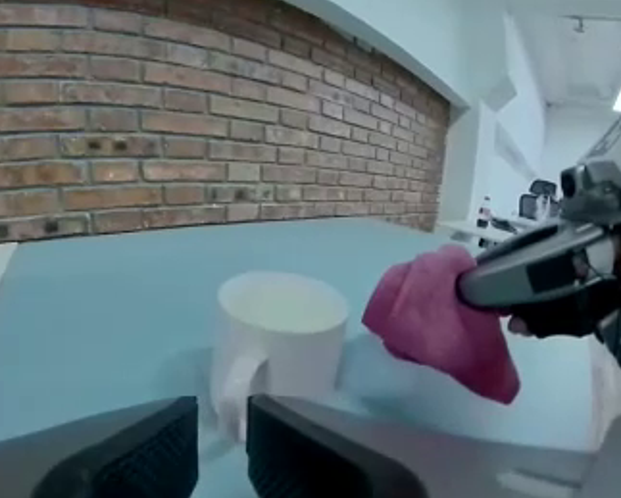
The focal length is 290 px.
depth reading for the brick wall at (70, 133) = 429 mm.
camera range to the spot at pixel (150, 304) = 303 mm.
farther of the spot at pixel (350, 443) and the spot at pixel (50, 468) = The spot at pixel (350, 443).
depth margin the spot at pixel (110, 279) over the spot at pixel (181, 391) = 148 mm.
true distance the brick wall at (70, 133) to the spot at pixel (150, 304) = 444 mm.
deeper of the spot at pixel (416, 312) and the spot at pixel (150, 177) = The spot at pixel (150, 177).
